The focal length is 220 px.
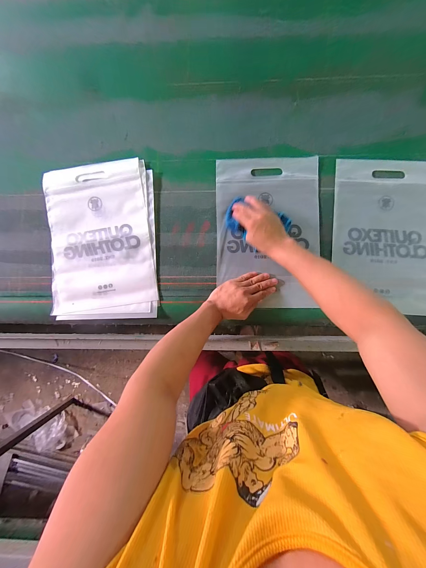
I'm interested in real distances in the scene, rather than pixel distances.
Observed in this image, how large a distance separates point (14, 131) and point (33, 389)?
1492mm

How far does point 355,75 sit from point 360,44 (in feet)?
0.27

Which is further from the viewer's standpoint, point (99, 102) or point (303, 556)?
point (99, 102)

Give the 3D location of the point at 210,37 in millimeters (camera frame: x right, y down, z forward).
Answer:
(-8, -640, 577)

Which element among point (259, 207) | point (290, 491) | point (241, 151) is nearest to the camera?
point (290, 491)

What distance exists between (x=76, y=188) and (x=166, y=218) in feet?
0.79

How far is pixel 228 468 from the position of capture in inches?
8.80

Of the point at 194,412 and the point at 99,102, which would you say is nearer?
the point at 194,412

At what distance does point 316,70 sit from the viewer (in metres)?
0.57

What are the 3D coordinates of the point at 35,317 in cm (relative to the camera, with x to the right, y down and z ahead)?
(-44.5, 8.3, 55.8)

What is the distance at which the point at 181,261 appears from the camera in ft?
1.84

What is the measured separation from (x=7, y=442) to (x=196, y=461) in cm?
125.7

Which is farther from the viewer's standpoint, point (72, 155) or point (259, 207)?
point (72, 155)

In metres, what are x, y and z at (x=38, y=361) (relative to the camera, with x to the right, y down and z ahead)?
(-1.123, 0.496, 1.428)

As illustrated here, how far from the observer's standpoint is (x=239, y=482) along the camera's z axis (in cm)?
22.4

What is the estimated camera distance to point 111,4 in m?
0.58

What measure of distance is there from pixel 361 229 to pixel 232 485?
1.887 ft

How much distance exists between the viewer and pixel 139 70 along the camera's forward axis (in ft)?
1.92

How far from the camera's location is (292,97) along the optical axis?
0.55m

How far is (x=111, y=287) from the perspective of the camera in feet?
1.84

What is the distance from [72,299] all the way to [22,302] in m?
0.13

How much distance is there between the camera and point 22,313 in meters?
0.56

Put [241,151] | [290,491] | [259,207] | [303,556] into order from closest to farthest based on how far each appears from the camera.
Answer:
1. [303,556]
2. [290,491]
3. [259,207]
4. [241,151]
